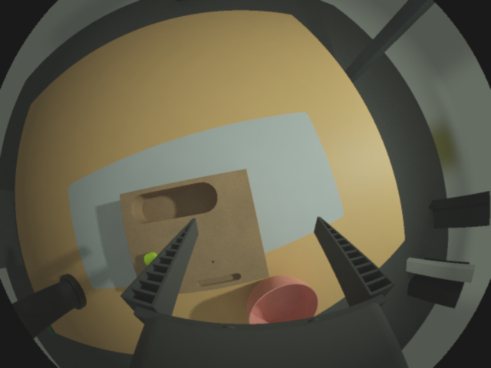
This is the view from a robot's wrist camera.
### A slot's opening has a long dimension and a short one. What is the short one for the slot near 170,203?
1.6 inches

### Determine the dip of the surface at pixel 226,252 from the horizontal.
0 deg

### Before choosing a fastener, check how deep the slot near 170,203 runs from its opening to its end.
1.4 inches

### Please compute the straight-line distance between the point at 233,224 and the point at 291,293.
7.0 inches

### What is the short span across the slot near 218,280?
0.4 inches

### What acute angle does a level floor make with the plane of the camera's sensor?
12 deg

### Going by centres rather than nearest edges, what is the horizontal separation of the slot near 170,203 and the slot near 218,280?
4.9 inches

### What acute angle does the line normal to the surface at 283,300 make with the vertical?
0 deg

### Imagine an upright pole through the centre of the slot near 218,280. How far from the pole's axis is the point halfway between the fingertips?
3.6 inches

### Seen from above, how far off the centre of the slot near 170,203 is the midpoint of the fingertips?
4.0 inches

